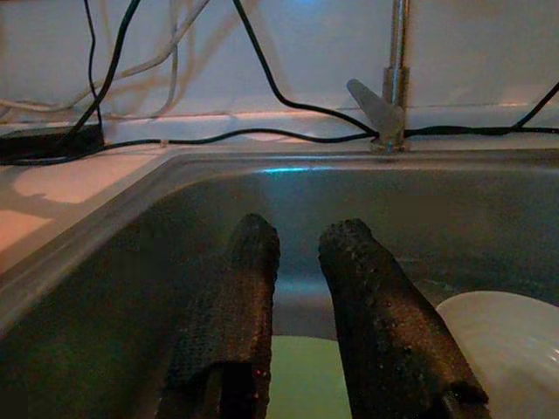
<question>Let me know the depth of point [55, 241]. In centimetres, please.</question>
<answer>25.9cm</answer>
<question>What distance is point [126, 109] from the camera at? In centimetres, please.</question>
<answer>49.7cm</answer>
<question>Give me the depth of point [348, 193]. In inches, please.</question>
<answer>14.9in</answer>
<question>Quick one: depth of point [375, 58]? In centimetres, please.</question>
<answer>40.0cm</answer>
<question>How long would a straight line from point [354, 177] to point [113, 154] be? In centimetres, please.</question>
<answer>31.7cm</answer>
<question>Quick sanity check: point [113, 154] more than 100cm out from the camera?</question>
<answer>no</answer>
